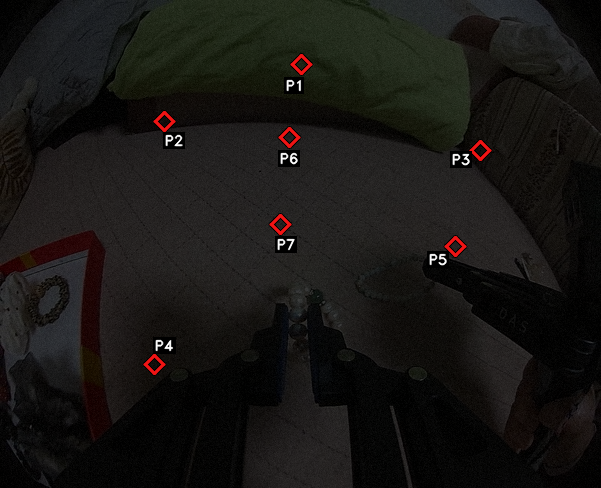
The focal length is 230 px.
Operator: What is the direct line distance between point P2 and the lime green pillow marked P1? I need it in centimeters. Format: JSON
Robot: {"answer_cm": 29.0}
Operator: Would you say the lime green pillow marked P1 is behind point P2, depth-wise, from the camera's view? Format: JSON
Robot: {"answer": false}
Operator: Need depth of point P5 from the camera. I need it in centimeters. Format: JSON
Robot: {"answer_cm": 24.9}
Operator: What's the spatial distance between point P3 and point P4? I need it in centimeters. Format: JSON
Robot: {"answer_cm": 75.5}
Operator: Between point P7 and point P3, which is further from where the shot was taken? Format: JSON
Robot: {"answer": "point P3"}
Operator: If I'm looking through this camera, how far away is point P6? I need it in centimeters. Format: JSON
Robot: {"answer_cm": 34.6}
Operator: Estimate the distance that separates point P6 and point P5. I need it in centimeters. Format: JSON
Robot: {"answer_cm": 29.8}
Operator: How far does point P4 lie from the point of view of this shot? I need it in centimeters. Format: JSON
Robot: {"answer_cm": 13.2}
